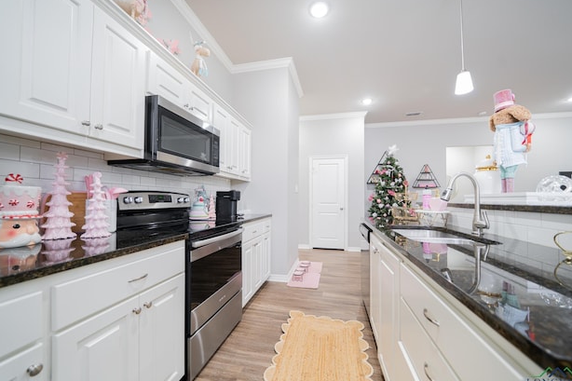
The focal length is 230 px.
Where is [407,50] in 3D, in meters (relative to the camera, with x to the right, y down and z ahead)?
(1.58, -1.80, 2.90)

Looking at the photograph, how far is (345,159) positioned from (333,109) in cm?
110

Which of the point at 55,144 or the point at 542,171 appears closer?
the point at 55,144

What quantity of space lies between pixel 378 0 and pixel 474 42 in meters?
1.50

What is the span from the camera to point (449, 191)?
53.2 inches

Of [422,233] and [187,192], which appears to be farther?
[187,192]

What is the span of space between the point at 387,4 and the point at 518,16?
4.65 ft

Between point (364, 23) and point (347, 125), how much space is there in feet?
8.71

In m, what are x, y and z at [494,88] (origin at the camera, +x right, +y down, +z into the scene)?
(3.60, -1.75, 3.84)

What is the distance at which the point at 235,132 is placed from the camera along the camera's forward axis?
272cm

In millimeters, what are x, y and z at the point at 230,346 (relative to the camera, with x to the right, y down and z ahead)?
(-412, 1176, 1695)

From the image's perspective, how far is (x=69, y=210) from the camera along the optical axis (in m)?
1.23

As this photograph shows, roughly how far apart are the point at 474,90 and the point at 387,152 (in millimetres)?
1901

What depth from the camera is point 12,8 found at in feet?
2.84

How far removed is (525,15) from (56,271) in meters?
4.10

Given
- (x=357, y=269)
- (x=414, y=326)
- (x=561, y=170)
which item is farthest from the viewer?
(x=561, y=170)

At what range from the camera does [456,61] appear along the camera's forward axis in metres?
3.11

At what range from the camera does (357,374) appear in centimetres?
142

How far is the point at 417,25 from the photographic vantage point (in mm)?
2474

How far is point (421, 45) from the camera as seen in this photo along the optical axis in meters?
2.79

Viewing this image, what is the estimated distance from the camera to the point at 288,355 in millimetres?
1598

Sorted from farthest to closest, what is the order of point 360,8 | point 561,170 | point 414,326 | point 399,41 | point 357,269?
1. point 561,170
2. point 357,269
3. point 399,41
4. point 360,8
5. point 414,326

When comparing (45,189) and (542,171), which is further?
(542,171)
